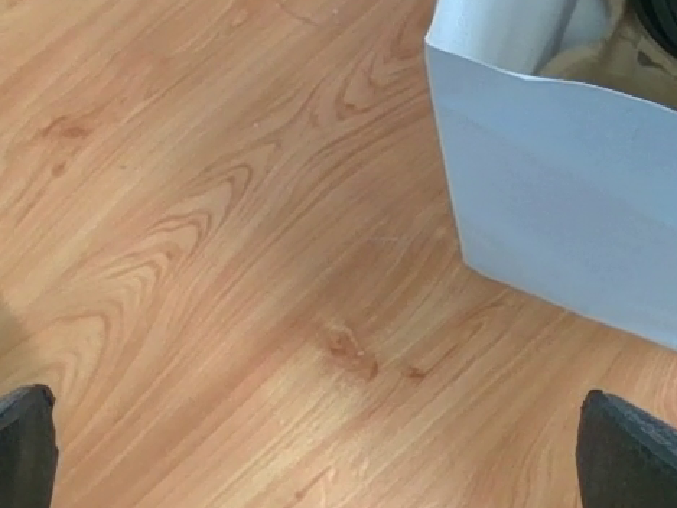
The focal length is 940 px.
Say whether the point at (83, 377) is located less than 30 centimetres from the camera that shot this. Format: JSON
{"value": false}
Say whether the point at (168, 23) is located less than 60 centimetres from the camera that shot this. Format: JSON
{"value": true}
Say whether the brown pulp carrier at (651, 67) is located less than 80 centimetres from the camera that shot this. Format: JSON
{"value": true}
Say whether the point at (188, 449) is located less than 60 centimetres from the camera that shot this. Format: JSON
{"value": true}
